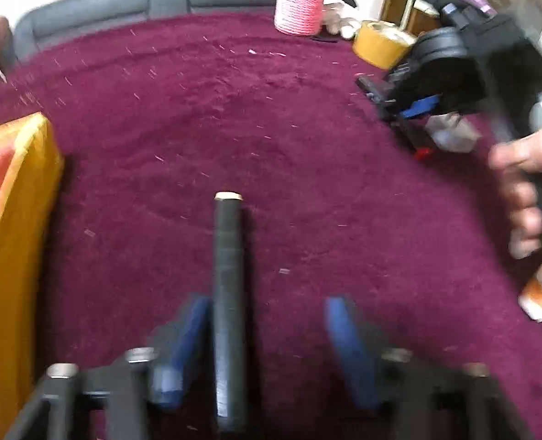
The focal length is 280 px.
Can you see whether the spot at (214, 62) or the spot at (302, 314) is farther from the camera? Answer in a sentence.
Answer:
Ranking the spot at (214, 62) and the spot at (302, 314) by depth, the farther comes out as the spot at (214, 62).
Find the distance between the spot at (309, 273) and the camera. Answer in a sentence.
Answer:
The camera is separated from the spot at (309, 273) by 0.141 meters.
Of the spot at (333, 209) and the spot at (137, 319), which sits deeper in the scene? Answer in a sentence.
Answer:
Between the spot at (333, 209) and the spot at (137, 319), the greater distance from the camera belongs to the spot at (333, 209).
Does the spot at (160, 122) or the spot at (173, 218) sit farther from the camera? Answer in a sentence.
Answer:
Comparing the spot at (160, 122) with the spot at (173, 218), the object at greater depth is the spot at (160, 122).
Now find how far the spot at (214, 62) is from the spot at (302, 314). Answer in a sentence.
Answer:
The segment joining the spot at (302, 314) and the spot at (214, 62) has a length of 0.297 meters.
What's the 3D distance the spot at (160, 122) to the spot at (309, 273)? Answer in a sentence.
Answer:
Taking depth into account, the spot at (160, 122) and the spot at (309, 273) are 0.168 meters apart.
